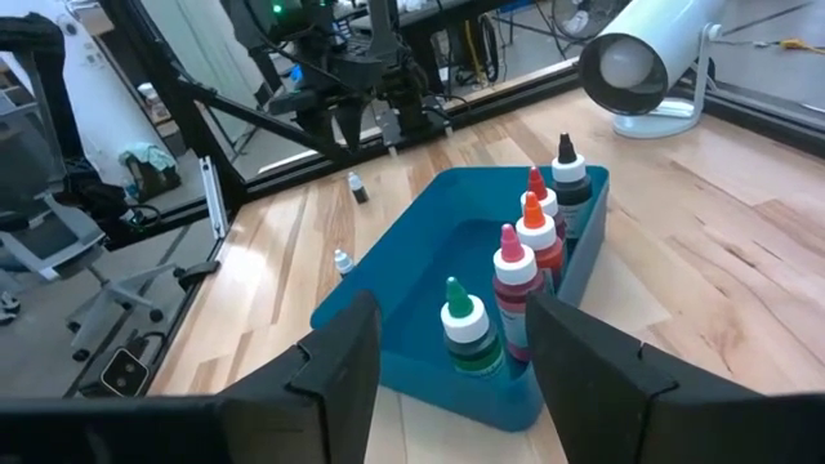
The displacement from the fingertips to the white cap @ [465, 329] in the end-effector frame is 2.0 cm right, 8.4 cm down and 11.8 cm forward.
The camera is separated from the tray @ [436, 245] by 47.9 cm.
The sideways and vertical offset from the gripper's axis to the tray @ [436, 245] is 1.4 cm right and 12.4 cm down.
